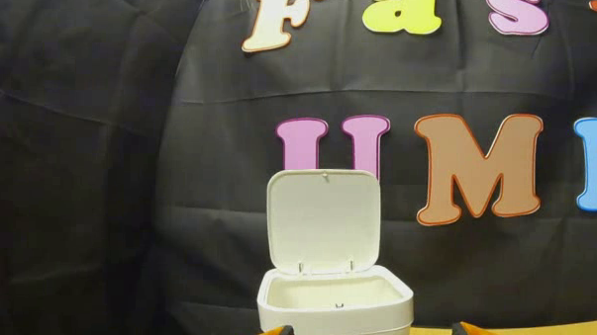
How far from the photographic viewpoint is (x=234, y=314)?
875 millimetres

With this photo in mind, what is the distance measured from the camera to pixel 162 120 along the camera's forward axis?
0.962 metres

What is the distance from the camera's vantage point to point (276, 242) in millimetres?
509

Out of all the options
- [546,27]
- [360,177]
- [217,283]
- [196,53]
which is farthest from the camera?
[196,53]

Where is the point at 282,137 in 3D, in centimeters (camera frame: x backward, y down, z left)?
(-86.4, -9.2, 4.6)

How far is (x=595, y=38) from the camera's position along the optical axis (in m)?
0.492

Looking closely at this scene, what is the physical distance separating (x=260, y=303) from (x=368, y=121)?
572 mm

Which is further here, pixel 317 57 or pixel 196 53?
pixel 196 53

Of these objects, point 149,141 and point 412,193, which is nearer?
point 412,193

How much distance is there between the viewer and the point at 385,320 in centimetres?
31.9

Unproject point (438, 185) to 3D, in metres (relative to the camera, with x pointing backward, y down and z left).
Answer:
(-0.691, 0.048, -0.330)

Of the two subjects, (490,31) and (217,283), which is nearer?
(490,31)

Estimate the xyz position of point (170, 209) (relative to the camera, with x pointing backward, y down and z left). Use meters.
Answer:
(-0.936, 0.144, 0.415)

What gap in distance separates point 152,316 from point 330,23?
117.2 centimetres

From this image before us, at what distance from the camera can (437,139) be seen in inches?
26.53

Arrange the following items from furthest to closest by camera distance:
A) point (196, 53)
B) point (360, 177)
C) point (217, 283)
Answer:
1. point (196, 53)
2. point (217, 283)
3. point (360, 177)

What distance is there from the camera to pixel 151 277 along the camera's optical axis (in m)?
0.886

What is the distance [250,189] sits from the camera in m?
0.883

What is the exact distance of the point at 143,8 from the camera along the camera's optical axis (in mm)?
783

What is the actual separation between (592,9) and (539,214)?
2.420ft

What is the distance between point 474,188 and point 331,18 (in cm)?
69.2

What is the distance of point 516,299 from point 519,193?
33.8 cm

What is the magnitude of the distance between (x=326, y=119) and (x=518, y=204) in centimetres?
55.8
